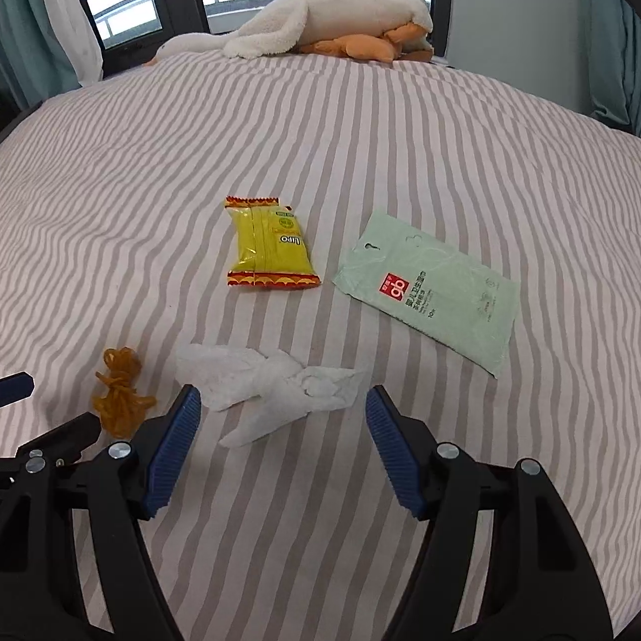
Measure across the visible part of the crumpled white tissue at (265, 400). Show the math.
Physical size: about 5.7 cm
Opposite edges: (261, 437), (271, 351)
Size in pixels = sqrt((271 - 261)^2 + (437 - 351)^2) = 87 px
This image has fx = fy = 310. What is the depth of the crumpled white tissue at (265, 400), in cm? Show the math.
Distance = focal length * physical size / size in pixels = 310 * 5.7 / 87 = 20.3 cm
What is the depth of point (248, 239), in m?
0.22
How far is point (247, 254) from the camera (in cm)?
21.1
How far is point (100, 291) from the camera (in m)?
0.25
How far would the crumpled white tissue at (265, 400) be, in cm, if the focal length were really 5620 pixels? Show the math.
Distance = focal length * physical size / size in pixels = 5620 * 5.7 / 87 = 368.2 cm
